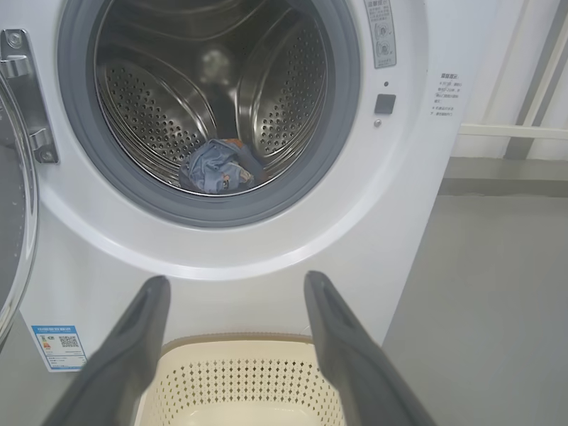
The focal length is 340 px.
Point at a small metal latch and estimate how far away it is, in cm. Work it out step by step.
Position in the image: (18, 64)
Endpoints: (7, 30), (40, 162)
Span in pixels = √((40 − 7)² + (162 − 30)²) = 136 px
Real span ≈ 13.4 cm
Distance = focal length × real span ÷ span in pixels = 340 × 13.4 ÷ 136 = 33.5 cm
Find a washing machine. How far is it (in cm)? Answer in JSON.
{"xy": [264, 62], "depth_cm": 59.4}
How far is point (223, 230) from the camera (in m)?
0.464
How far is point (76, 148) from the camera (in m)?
0.388
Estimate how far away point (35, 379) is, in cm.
55.5
